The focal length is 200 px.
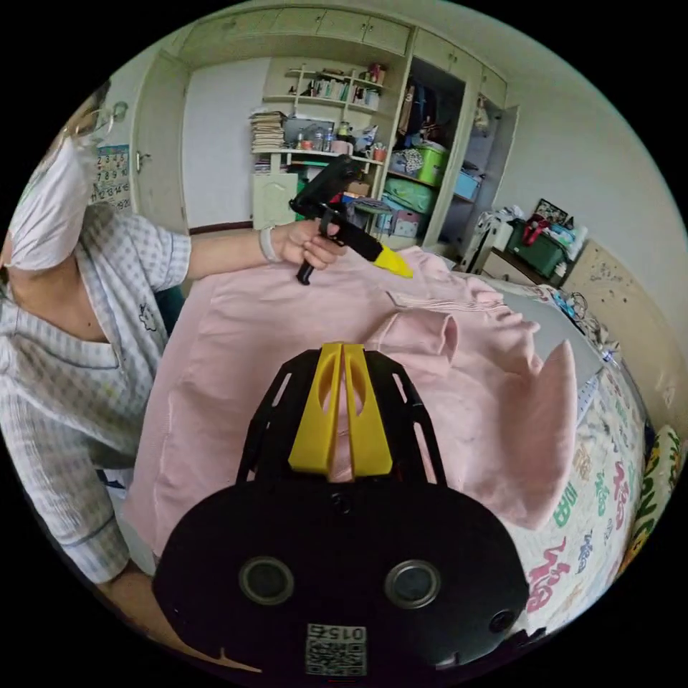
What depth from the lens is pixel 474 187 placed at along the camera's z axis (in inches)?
70.98

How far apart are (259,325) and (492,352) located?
16.58 inches

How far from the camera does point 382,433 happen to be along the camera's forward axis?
69mm

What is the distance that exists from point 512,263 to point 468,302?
1551 millimetres

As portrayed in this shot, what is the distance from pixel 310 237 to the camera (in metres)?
0.29

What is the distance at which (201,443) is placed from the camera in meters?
0.15

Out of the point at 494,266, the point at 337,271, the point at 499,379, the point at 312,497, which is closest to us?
the point at 312,497

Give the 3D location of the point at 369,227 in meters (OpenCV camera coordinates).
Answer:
(0.278, -1.325, 1.997)

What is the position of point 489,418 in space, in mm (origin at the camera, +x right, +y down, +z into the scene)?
(201, 97, 226)

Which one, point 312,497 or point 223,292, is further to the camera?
point 223,292

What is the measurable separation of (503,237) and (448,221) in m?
1.06

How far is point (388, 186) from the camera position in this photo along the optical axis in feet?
5.96

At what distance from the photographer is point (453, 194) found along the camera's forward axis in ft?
5.89

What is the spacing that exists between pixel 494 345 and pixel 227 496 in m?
0.47

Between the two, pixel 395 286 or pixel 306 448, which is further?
pixel 395 286

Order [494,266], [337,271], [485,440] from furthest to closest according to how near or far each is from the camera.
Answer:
[494,266]
[337,271]
[485,440]

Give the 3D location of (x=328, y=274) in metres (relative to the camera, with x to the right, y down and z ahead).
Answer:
(-0.034, -0.160, 0.423)

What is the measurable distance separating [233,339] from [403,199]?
2507 millimetres

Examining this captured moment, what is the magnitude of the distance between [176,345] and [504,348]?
0.61 m

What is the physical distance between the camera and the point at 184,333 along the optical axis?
262 millimetres

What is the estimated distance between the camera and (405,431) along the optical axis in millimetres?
69

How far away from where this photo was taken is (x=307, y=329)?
291 millimetres

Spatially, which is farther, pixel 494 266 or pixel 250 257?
pixel 494 266
